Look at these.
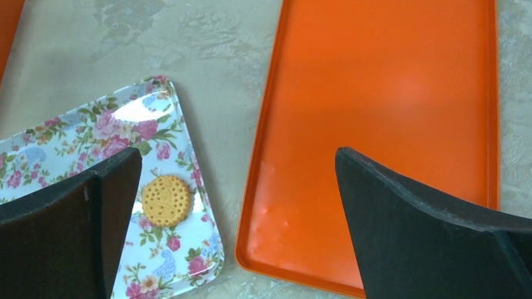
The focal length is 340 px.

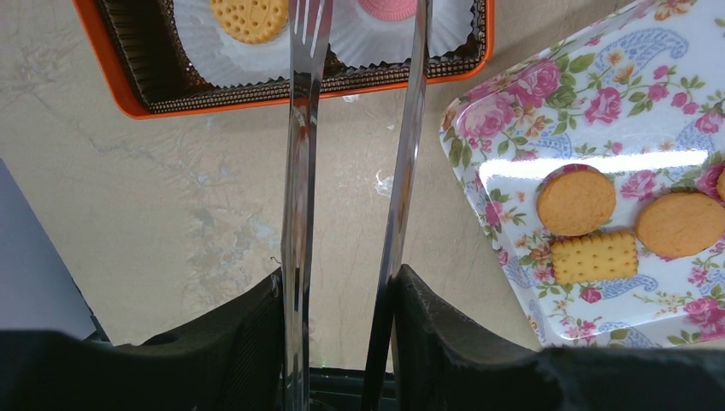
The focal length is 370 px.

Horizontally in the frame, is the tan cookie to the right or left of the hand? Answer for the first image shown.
Left.
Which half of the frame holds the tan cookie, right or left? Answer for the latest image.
Right.
